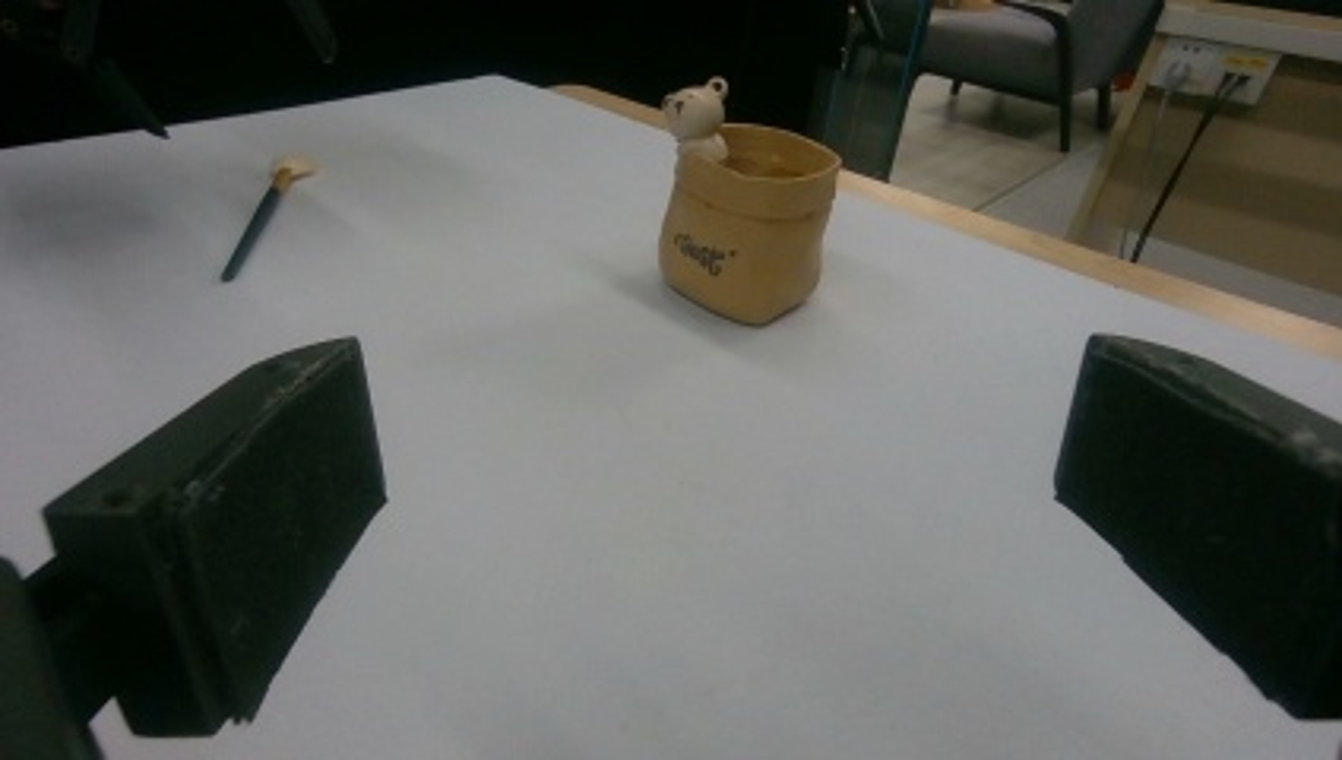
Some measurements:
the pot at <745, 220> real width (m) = 0.08
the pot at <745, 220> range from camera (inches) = 12
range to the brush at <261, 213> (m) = 0.41
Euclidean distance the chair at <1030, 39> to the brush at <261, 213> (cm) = 320
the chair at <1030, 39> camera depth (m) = 2.79
